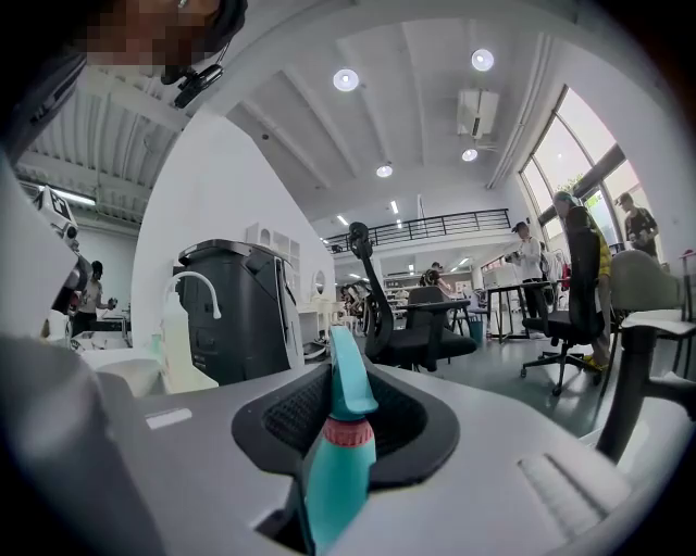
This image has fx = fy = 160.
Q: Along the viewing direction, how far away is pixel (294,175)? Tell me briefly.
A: The distance from the camera to pixel (294,175) is 228.9 in.
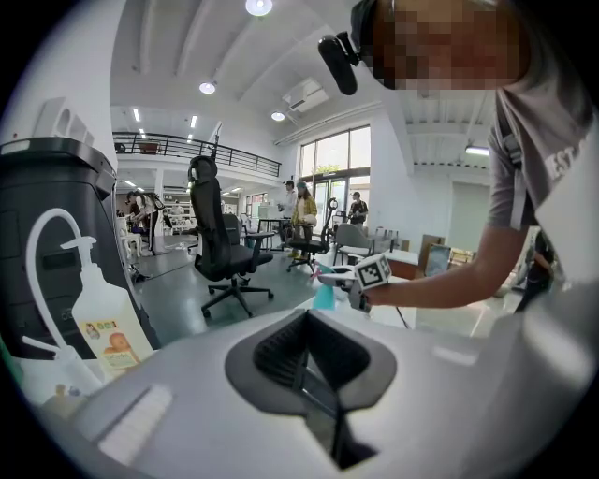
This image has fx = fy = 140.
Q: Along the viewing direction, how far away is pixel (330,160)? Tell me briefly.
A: The distance from the camera to pixel (330,160) is 207.8 in.
